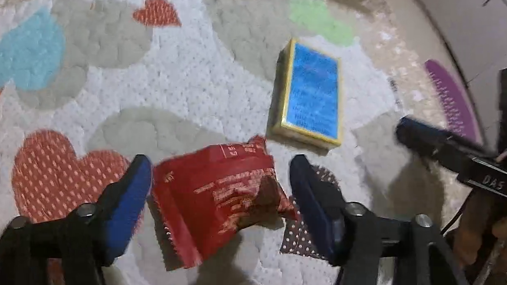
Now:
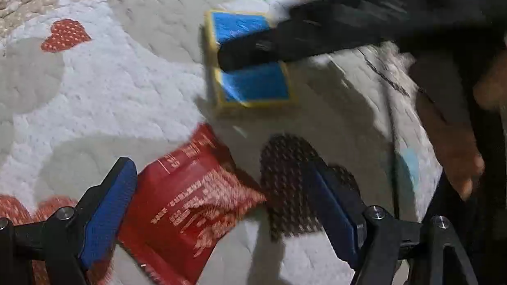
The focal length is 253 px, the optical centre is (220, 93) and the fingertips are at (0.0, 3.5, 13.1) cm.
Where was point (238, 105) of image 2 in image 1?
[293, 129]
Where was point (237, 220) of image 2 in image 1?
[265, 216]
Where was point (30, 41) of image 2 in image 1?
[122, 5]
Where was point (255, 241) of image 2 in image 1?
[266, 246]
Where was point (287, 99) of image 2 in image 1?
[335, 139]
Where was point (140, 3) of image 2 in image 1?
[231, 9]
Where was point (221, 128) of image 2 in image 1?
[272, 143]
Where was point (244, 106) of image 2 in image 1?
[298, 131]
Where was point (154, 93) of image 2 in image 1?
[225, 93]
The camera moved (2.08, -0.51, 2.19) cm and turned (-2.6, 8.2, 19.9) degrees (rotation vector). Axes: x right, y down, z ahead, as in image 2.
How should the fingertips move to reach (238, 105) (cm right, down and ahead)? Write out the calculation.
Same point in image 1: (293, 129)
Lens distortion: too large to triangulate
Depth by eye ≈ 15.8 cm
Right of the camera = (x - centre x) * depth / focal length = (238 - 220) * 15.8 / 253 = 1.1 cm
Down from the camera = (y - centre y) * depth / focal length = (105 - 93) * 15.8 / 253 = 0.7 cm
From the fingertips = (right, down, depth) - fingertips = (1.1, 0.7, 15.8) - (0.0, 3.5, 13.1) = (1.1, -2.8, 2.7) cm
Would closing now pinch that exact spot? no
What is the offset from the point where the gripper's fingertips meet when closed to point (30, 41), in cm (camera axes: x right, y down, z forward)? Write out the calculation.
Same point in image 1: (122, 5)
Lens distortion: too large to triangulate
Depth by eye ≈ 16.7 cm
Right of the camera ≈ -16.2 cm
Down from the camera ≈ -4.4 cm
From the fingertips = (right, down, depth) - fingertips = (-16.2, -4.4, 16.7) - (0.0, 3.5, 13.1) = (-16.2, -7.9, 3.6) cm
Would closing now pinch that exact spot? no
